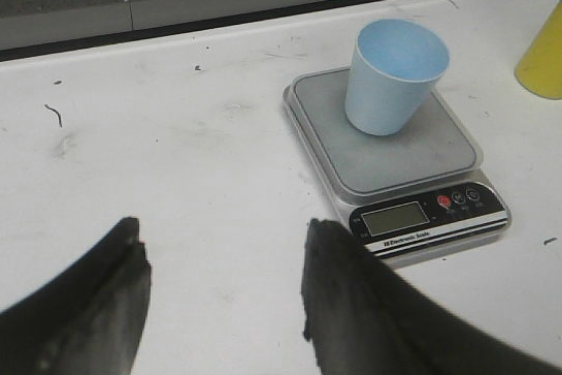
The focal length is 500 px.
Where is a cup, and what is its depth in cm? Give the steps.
Location: (400, 58)
Endpoints: (351, 122), (421, 25)
Apparent span = sqrt((421 - 351)^2 + (122 - 25)^2) = 120 px
Real span: about 10.0 cm
Depth = focal length * real span / apparent span = 500 * 10.0 / 120 = 41.7 cm
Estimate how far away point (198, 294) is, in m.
0.40
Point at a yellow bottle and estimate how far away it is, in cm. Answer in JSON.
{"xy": [537, 70], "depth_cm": 54.3}
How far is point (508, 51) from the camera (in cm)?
60.2
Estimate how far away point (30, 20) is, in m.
0.51
